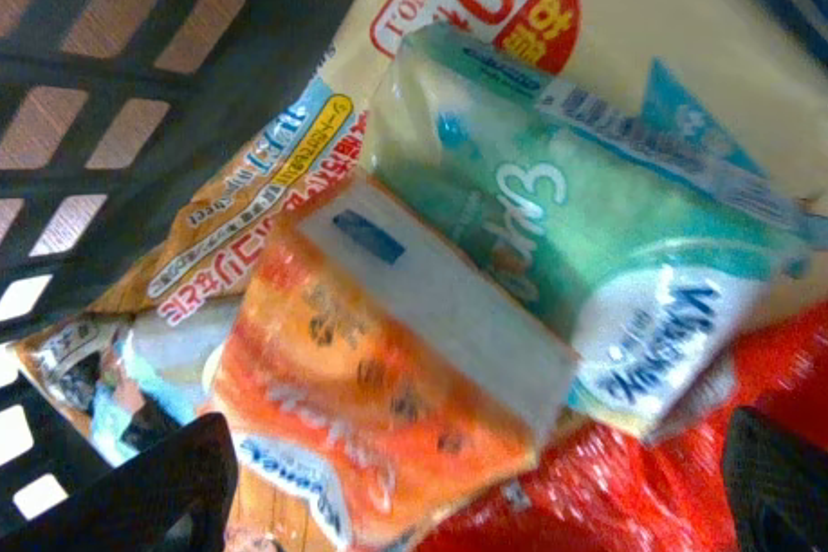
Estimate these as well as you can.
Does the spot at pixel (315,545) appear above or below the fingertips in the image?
In the image, the spot at pixel (315,545) is below the fingertips.

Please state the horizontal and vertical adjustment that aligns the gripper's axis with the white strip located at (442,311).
The in-plane displacement from the gripper axis to the white strip located at (442,311) amounts to 0.5 centimeters to the left and 2.2 centimeters up.

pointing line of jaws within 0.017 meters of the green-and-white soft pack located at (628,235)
no

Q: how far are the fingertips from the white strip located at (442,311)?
Around 2.3 centimeters to the white strip located at (442,311).

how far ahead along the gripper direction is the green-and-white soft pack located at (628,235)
Still 1.3 centimeters.

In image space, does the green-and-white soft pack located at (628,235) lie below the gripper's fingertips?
No.

